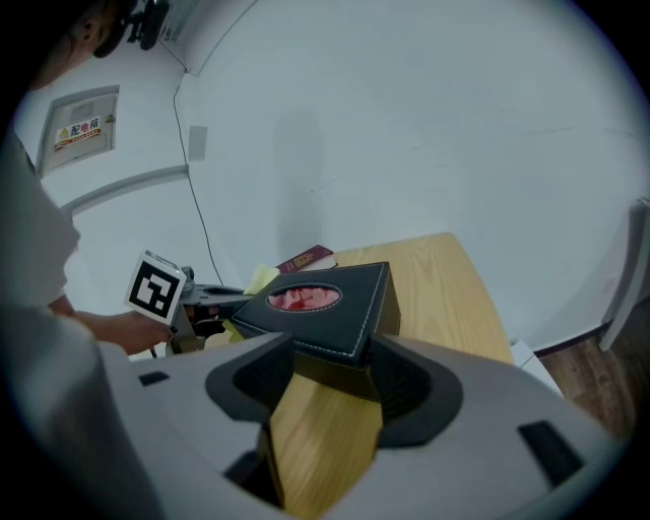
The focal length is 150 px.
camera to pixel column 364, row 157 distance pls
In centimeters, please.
37.7 centimeters
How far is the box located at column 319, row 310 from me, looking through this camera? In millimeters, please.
136 millimeters
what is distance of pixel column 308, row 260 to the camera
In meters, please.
0.453 meters
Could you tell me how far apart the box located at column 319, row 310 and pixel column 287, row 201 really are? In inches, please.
19.9 inches
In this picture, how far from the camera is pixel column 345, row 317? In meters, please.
0.122 meters
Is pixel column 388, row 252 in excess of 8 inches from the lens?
Yes
